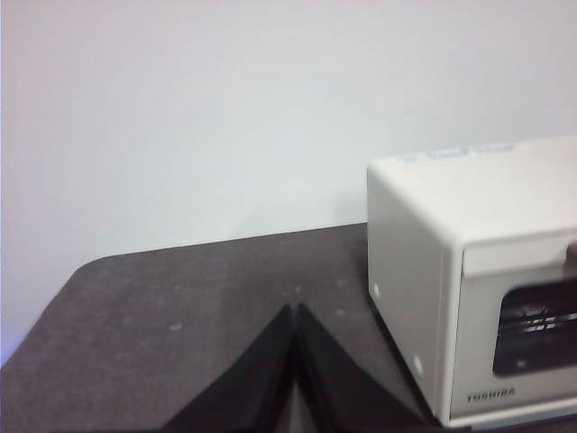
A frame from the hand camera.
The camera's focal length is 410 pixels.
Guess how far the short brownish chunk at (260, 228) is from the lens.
Short brownish chunk not found
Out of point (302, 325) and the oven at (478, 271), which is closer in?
Point (302, 325)
